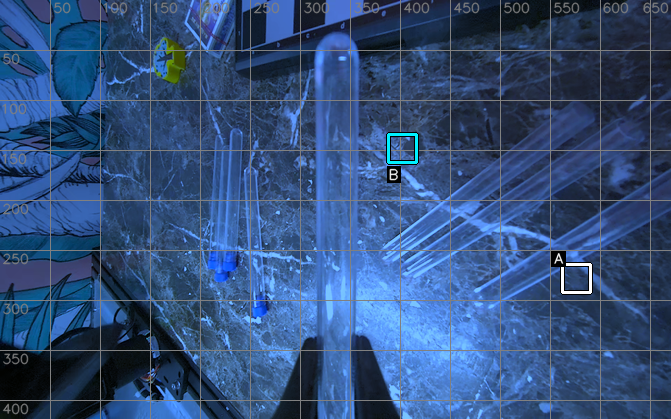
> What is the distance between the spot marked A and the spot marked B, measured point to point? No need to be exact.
136 millimetres.
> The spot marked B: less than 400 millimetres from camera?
Yes.
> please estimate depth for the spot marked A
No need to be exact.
145 millimetres.
